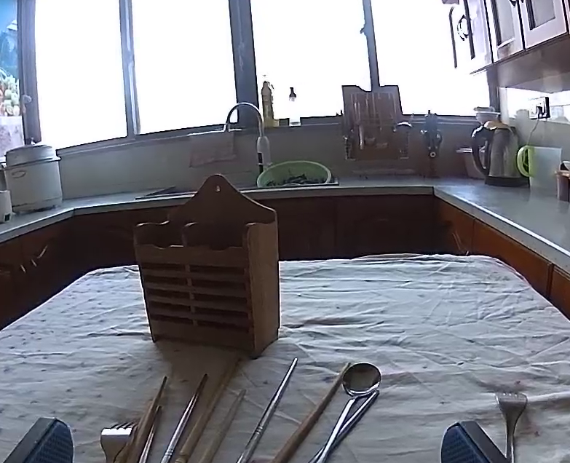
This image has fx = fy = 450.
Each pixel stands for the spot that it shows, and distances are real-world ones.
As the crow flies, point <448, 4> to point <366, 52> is 1.7 ft.
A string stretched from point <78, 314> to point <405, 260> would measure 1.8 ft.
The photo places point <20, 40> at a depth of 7.4 ft.
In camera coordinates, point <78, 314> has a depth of 2.0 ft.
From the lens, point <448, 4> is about 6.3 ft away.
